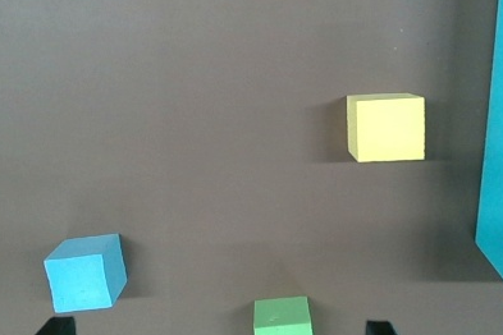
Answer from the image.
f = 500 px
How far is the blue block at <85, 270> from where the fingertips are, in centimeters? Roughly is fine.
38 cm.
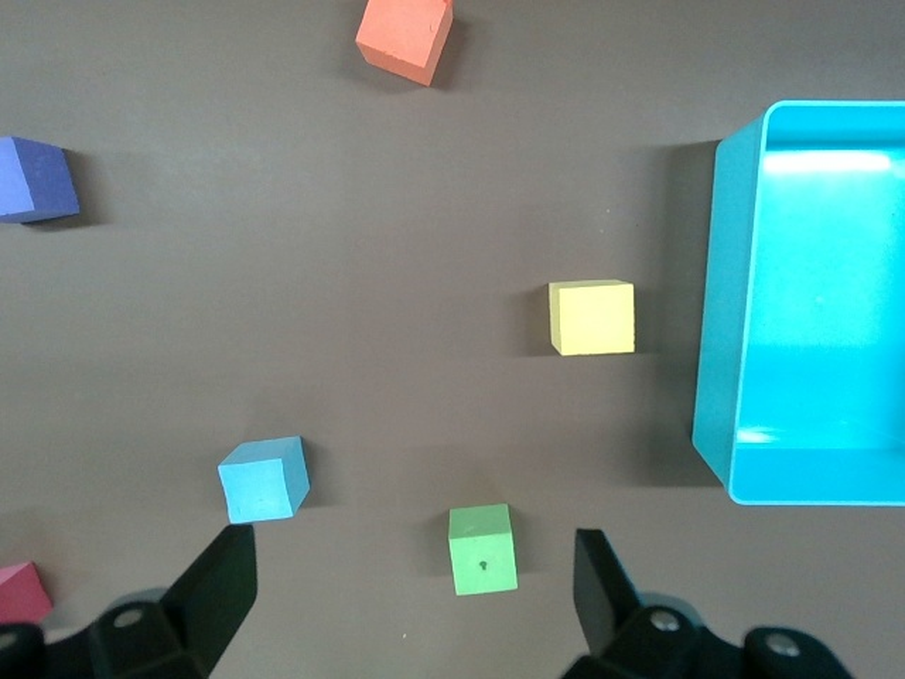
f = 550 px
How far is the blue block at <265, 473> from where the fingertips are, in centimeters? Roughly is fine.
38 cm.
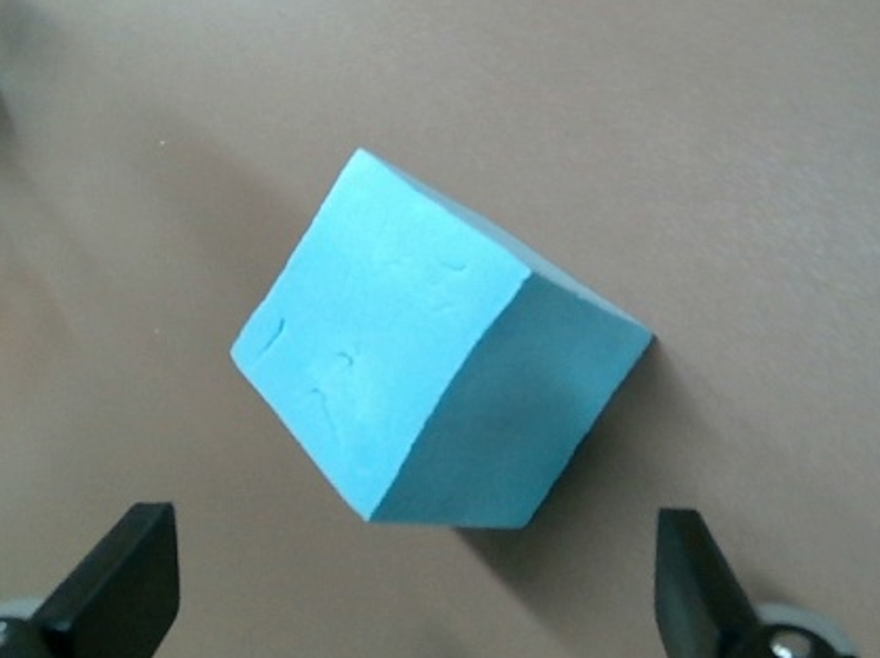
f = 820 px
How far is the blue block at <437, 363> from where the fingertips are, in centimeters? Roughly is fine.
3 cm.
